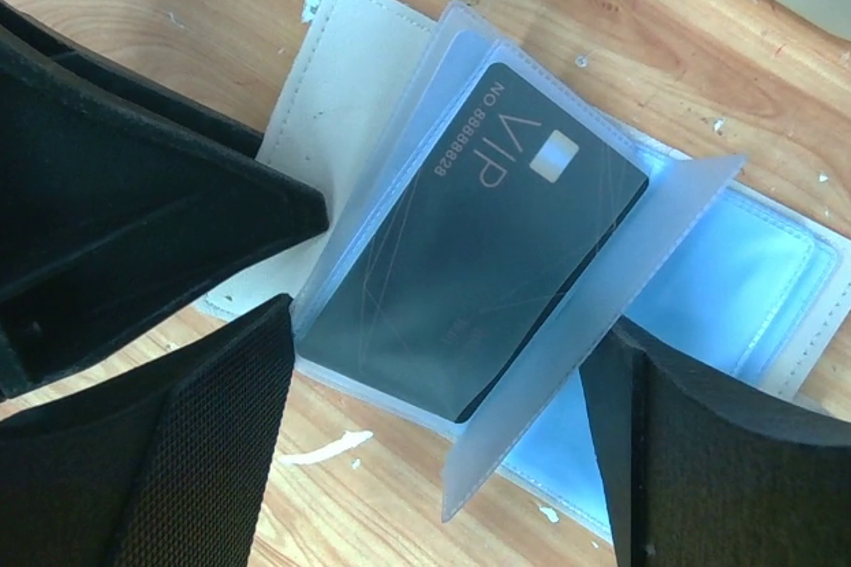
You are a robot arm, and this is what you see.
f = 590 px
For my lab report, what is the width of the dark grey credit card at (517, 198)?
5.0 cm.
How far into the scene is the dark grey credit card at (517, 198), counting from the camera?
14.9 cm.
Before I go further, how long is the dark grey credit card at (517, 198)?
8.8 cm.
